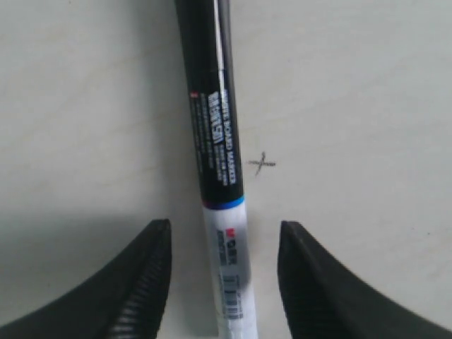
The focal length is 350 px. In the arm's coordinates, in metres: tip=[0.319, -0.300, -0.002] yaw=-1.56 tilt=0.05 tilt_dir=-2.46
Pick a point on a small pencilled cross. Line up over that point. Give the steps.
Small pencilled cross: at (263, 164)
Going straight down, the gripper lands at: (229, 246)
Offset right in the picture ~ 0.012 m
Offset up in the picture ~ 0.024 m
Picture right, in the arm's axes = (cos(yaw), sin(yaw)) = (cos(-1.56), sin(-1.56)) = (0.011, -1.000)
Picture up, in the arm's axes = (-sin(yaw), cos(yaw)) = (1.000, 0.011)
Move = offset right * picture right + offset up * picture up = 0.012 * (0.011, -1.000) + 0.024 * (1.000, 0.011) = (0.024, -0.012) m
New position = tip + move = (0.319, -0.300) + (0.024, -0.012) = (0.343, -0.312) m
Distance to move = sqrt(0.024**2 + (-0.012)**2) = 0.027 m
Lined up before the move (within 0.02 m)? 0.027 >= 0.02, so no
